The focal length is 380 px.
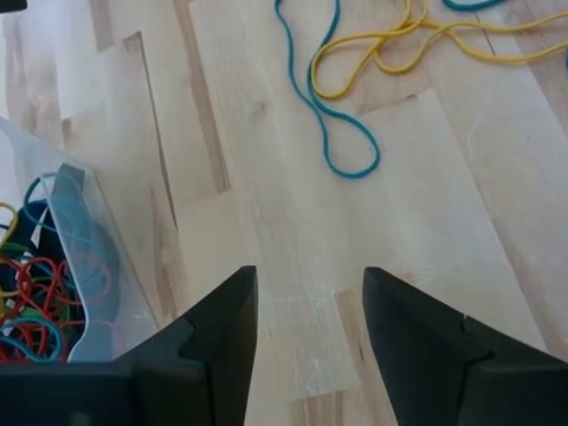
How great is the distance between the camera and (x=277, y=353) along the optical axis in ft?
0.698

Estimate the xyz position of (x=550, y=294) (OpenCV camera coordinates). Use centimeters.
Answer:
(12.3, 3.7, 17.7)

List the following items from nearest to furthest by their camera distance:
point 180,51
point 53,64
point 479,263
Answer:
point 479,263 → point 180,51 → point 53,64

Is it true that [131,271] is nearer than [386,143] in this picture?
No

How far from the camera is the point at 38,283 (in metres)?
0.237

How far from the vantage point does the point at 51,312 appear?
232 millimetres

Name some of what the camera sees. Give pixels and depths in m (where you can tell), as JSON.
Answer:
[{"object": "loose bands", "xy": [388, 68]}, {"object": "bin", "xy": [1, 284], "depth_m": 0.233}]

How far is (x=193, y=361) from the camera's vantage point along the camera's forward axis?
0.057 meters

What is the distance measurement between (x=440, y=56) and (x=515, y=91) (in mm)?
44

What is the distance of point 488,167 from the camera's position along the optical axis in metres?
0.197

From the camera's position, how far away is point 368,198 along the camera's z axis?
0.700ft

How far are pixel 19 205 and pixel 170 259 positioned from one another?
15.7 centimetres

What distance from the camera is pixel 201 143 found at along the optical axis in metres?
0.257

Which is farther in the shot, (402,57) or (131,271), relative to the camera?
(131,271)

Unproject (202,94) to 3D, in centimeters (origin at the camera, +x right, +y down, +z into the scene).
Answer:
(-5.6, -8.2, 26.5)

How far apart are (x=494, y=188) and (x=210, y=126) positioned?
0.572 ft

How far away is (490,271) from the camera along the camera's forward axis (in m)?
0.187

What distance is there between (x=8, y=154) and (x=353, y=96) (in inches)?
11.48
